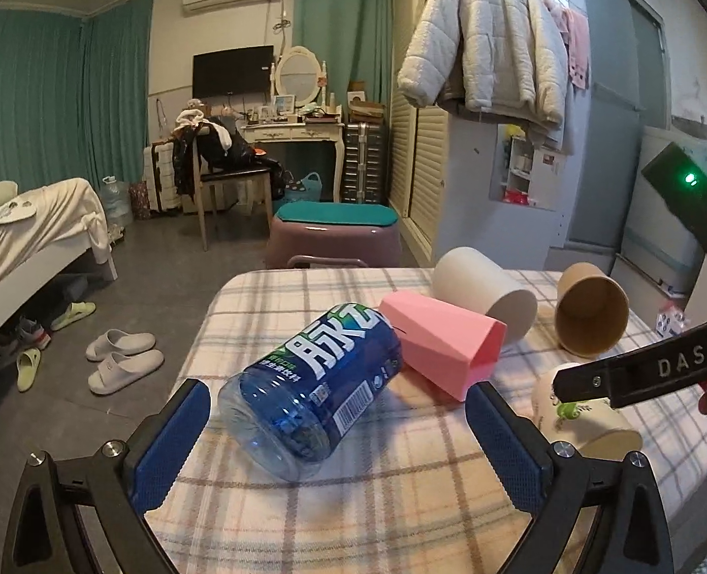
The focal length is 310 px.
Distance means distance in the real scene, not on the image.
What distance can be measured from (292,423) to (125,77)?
3.64 m

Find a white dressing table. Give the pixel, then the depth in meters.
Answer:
(292,135), 2.048 meters

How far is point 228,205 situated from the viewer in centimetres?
240.8

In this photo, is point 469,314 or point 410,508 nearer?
point 410,508

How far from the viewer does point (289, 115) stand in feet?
6.87

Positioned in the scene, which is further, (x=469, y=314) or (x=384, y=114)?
(x=384, y=114)

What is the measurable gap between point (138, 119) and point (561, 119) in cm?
335.1

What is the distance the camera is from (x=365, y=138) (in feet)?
6.78

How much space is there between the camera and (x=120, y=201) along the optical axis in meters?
2.01

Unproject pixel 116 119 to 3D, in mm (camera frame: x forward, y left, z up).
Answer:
(2170, 2403, 1767)

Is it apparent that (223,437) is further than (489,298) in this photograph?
No

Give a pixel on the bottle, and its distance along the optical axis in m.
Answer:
[316,385], 0.147 m

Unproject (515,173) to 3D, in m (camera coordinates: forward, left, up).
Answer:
(1.156, -0.704, 0.491)

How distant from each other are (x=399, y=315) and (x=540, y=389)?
4.77 inches

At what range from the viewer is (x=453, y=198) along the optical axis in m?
1.18

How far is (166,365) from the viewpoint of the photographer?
88.1 centimetres

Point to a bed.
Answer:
[7,231]

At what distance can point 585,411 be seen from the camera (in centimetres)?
13.2

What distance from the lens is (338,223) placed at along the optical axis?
2.372ft

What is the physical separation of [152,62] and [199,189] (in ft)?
6.50

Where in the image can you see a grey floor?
(155, 281)
